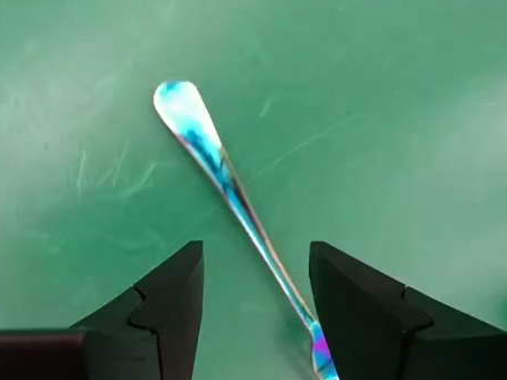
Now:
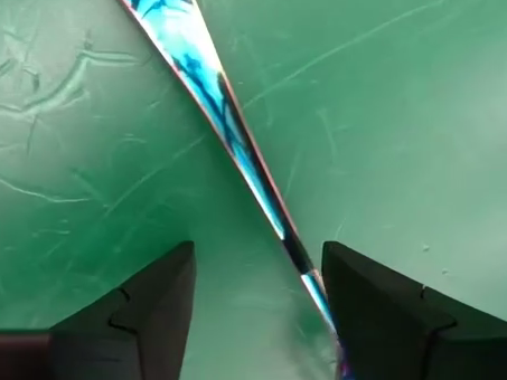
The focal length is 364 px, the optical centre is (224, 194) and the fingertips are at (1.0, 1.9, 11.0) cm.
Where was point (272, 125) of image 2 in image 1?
[260, 195]
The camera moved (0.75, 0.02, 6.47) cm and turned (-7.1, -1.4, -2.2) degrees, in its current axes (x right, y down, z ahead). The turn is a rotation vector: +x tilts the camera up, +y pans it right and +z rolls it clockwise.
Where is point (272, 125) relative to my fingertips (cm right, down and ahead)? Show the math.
In image 1: (260, 195)
Lens distortion: small
Without the rotation = (260, 195) rotated by (7.1, 1.4, 2.2) degrees = (270, 151)
Disparity in y = 151 - 125 = 26 px
Pixels from centre = 151 - 194 = -43 px
Depth = (focal length · move down - pixels from centre · move ahead) / disparity = (364 · 0.02 - (-43) · 6.47) / 26 = (7.28 - (-278.21)) / 26 = 285.49 / 26 = 11.0 cm
Right of the camera = (x - centre x) · depth / focal length = (272 - 224) · 11.0 / 364 = 1.5 cm
Down from the camera = (y - centre y) · depth / focal length = (125 - 194) · 11.0 / 364 = -2.1 cm
From the fingertips = (right, down, depth) - fingertips = (1.5, -2.1, 11.0) - (1.0, 1.9, 11.0) = (0.5, -4.0, 0.0) cm
Between the fingers? no
